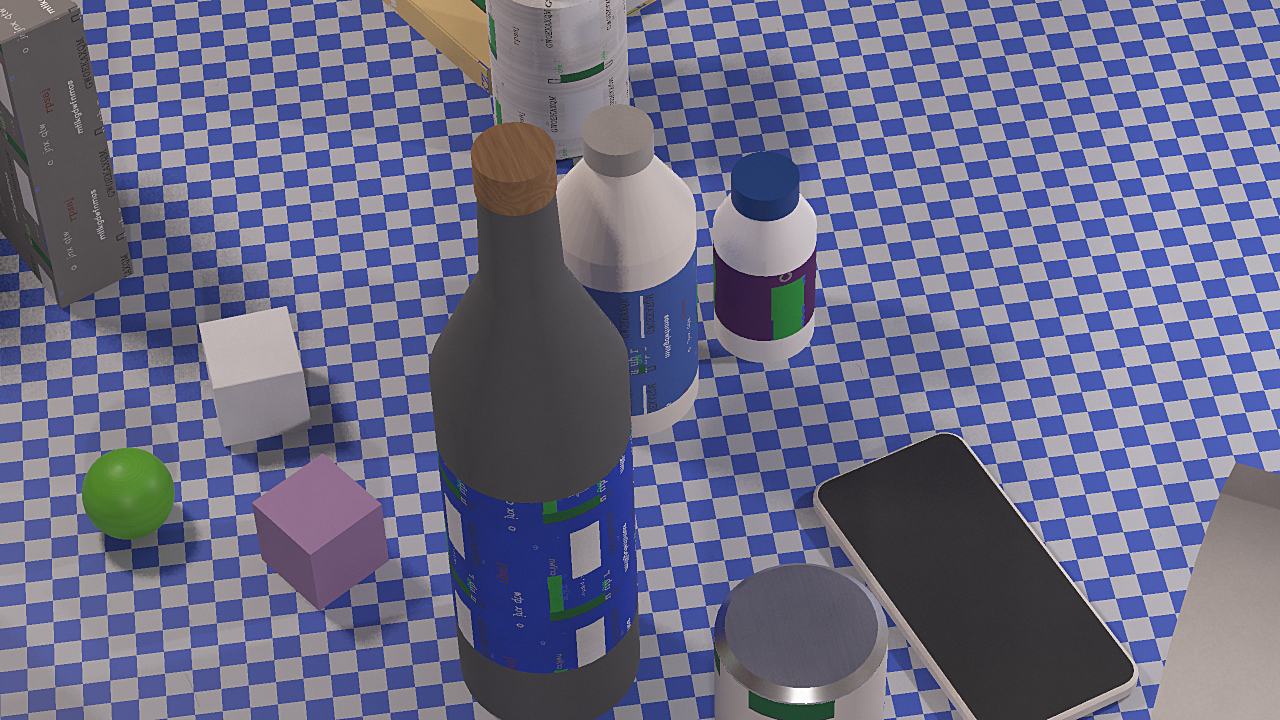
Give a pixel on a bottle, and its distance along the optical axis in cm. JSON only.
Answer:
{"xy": [636, 258], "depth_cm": 139.6}

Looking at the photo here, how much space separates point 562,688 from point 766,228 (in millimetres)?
230

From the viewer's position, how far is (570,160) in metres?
1.596

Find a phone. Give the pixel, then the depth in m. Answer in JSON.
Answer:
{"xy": [973, 586], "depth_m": 1.412}

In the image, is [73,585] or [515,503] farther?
[73,585]

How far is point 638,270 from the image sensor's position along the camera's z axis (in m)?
1.400

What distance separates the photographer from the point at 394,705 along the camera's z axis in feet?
4.556

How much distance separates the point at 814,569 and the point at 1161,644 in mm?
200

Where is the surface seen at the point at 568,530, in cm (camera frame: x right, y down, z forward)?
(-2.8, 6.6, 128.2)

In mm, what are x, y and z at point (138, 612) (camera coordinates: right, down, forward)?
(-214, 108, 1424)

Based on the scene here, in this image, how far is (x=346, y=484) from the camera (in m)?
1.417

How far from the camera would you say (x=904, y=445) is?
4.838 ft

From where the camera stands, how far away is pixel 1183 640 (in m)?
0.665

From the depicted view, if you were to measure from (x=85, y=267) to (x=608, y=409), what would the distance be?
1.240 ft

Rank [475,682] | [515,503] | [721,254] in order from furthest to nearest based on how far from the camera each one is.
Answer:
[721,254]
[475,682]
[515,503]

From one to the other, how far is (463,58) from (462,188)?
79mm

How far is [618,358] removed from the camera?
4.116 ft

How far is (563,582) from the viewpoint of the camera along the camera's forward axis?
4.283 ft

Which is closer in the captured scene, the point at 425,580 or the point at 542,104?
the point at 425,580
